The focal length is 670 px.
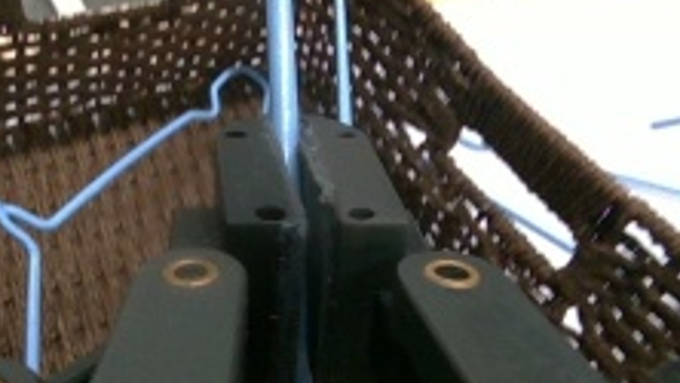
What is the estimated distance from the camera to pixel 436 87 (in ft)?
1.086

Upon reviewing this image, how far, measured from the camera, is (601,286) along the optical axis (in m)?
0.276

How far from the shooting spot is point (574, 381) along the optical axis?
66mm

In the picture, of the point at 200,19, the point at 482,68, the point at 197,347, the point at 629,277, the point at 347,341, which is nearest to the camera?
the point at 197,347

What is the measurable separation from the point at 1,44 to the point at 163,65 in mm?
97

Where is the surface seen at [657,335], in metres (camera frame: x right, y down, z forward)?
(0.115, 0.054, 0.261)

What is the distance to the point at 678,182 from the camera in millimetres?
470

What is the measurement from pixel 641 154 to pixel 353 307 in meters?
0.441

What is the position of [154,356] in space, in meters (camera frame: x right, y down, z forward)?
(-0.018, 0.016, 0.064)

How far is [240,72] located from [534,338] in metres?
0.362

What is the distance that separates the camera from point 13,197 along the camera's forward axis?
325mm

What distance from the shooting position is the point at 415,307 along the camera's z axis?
0.076m

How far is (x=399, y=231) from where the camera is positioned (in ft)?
0.291

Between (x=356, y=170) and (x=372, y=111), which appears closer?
(x=356, y=170)

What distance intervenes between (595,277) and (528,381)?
0.229 m

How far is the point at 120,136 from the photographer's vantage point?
0.373 m

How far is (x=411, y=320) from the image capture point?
7.6 cm

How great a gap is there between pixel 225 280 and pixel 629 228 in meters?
0.225

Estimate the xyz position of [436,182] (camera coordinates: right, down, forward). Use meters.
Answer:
(0.046, -0.004, 0.339)

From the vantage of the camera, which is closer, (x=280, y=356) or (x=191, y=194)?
(x=280, y=356)

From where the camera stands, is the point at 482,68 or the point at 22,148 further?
the point at 22,148

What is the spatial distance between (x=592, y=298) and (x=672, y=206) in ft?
0.666

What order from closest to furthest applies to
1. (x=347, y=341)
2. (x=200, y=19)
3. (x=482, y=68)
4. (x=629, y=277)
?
(x=347, y=341) → (x=629, y=277) → (x=482, y=68) → (x=200, y=19)
